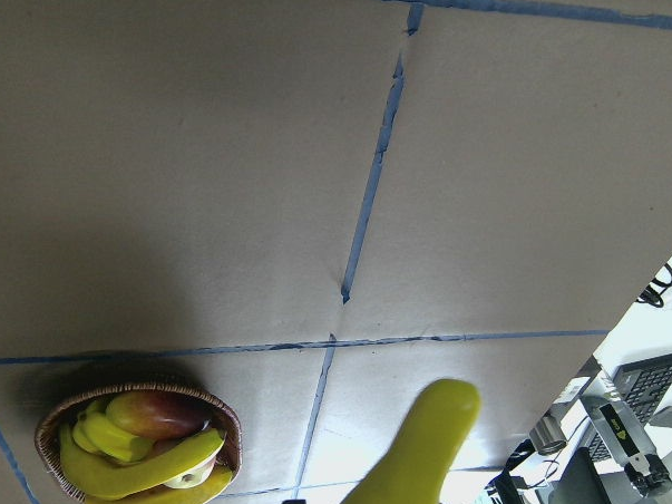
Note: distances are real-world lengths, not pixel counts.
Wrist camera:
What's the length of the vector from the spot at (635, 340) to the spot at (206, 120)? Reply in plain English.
Estimated: 90.0 cm.
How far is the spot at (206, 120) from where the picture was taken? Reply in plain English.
That's 39.6 cm.
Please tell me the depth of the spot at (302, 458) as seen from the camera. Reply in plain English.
81.5 cm, roughly.
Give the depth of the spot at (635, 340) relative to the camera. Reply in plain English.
96.0 cm.
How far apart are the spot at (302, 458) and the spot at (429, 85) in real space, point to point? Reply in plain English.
Around 62.2 cm, point to point.
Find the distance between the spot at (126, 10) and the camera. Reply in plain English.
It's about 33.3 cm away.
